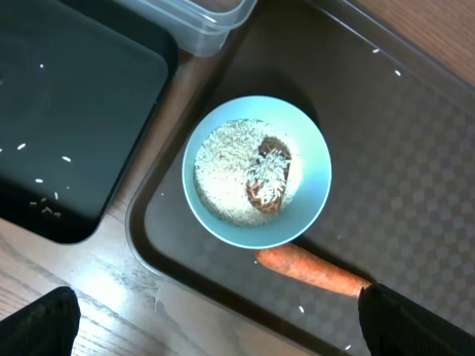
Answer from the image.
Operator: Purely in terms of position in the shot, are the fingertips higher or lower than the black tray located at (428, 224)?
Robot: lower
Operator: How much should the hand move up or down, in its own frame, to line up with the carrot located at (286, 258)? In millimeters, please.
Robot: down 110 millimeters
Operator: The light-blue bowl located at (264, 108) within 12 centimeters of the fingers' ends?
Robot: no
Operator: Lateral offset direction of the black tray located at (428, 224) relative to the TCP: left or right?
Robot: right
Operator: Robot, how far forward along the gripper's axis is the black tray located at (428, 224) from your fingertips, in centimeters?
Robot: 21.2 centimeters
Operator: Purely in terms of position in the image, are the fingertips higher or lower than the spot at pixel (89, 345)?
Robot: higher
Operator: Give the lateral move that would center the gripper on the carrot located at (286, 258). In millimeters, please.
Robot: right 58 millimeters
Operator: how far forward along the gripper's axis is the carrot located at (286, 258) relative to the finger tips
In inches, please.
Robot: 6.2 inches
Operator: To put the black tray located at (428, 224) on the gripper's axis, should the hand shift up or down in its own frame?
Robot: down
